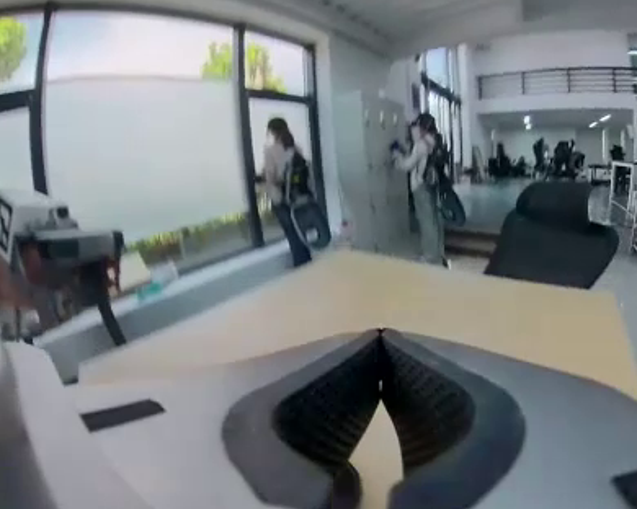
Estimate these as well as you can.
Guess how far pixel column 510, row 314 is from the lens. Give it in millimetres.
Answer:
Around 458 mm.
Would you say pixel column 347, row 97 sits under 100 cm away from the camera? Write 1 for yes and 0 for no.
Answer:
0
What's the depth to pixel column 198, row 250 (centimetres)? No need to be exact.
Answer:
I'd estimate 221 cm.
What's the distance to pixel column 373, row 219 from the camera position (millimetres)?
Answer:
Maybe 2528 mm.
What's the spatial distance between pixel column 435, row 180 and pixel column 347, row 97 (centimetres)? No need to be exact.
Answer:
Around 123 cm.
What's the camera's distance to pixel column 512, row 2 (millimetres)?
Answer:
1066 mm, roughly.
